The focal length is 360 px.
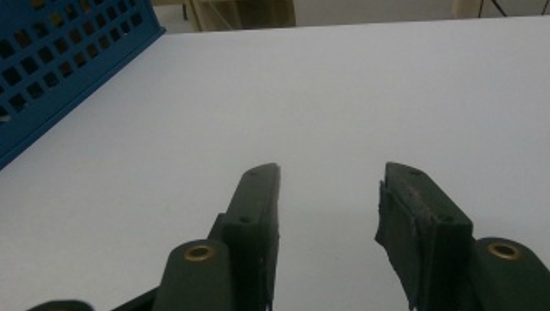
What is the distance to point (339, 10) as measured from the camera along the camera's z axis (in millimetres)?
2172

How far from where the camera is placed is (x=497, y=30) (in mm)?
314

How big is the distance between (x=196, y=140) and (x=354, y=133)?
11.3cm

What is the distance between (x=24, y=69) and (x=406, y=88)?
0.970 feet

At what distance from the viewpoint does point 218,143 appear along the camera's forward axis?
259mm

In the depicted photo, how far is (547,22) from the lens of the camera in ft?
1.017

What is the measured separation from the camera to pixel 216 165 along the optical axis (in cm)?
24.1

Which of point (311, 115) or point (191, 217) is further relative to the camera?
point (311, 115)

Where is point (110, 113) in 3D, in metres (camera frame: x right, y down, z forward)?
(-0.139, -0.035, 0.318)

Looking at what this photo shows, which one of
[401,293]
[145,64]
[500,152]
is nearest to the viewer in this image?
[401,293]

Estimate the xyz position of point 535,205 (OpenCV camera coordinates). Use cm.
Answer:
(13.2, 2.5, 17.3)

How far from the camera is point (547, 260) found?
0.151 m

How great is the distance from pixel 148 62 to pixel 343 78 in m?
0.211

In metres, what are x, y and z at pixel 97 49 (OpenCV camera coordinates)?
(-0.170, -0.102, 0.360)

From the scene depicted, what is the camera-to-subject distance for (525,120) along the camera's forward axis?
0.725 feet

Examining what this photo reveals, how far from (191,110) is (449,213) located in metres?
0.255

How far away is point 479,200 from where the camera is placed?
0.595 ft

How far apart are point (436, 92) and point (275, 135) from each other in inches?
4.85

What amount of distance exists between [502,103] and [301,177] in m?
0.148

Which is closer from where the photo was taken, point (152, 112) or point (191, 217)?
point (191, 217)

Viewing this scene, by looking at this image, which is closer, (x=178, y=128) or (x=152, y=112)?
(x=178, y=128)

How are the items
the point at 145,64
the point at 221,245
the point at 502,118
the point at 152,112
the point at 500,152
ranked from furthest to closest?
the point at 145,64
the point at 152,112
the point at 502,118
the point at 500,152
the point at 221,245

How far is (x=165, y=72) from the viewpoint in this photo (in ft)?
1.189
